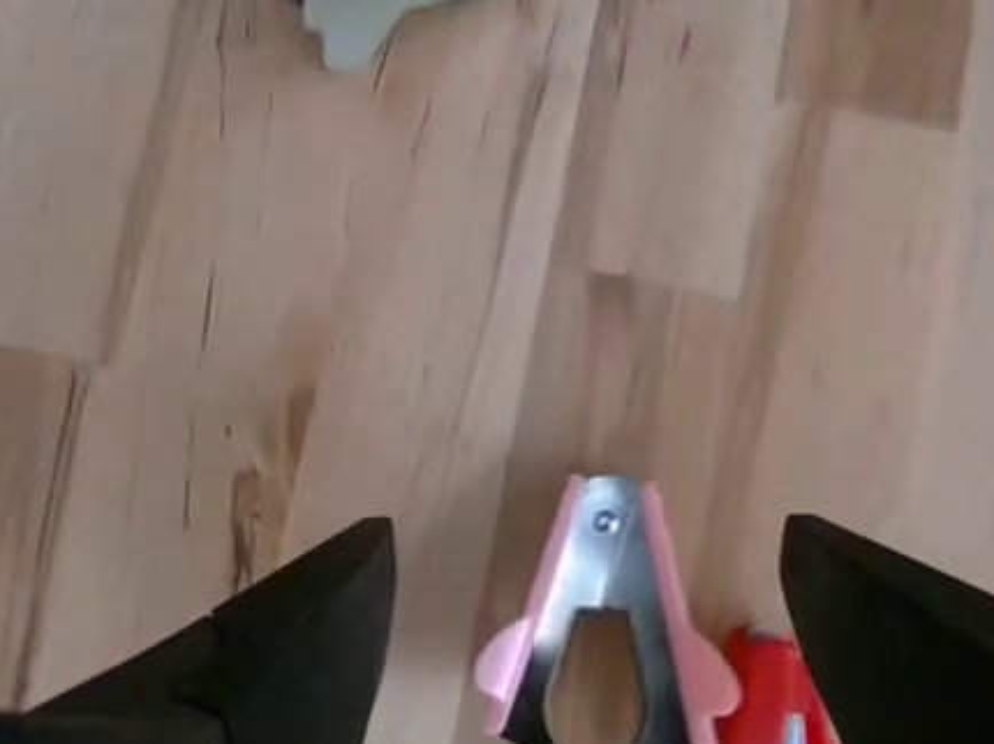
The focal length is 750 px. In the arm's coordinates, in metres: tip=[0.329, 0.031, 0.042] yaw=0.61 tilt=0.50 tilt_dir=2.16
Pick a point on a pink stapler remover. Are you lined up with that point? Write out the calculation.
Pink stapler remover: at (604, 569)
Going straight down, the gripper lands at: (582, 536)
Gap right in the picture ≈ 0.004 m
Gap up in the picture ≈ -0.006 m
Picture right, in the arm's axes = (cos(yaw), sin(yaw)) = (cos(0.61), sin(0.61)) = (0.820, 0.573)
Picture up, in the arm's axes = (-sin(yaw), cos(yaw)) = (-0.573, 0.820)
Move = gap right · picture right + gap up · picture up = 0.004 · (0.820, 0.573) + (-0.006) · (-0.573, 0.820) = (0.007, -0.003) m
Goal = tip + move = (0.329, 0.031) + (0.007, -0.003) = (0.336, 0.028) m
Distance to move = √(0.007² + (-0.003)²) = 0.008 m
Lined up (within 0.02 m)? 0.008 < 0.02, so yes
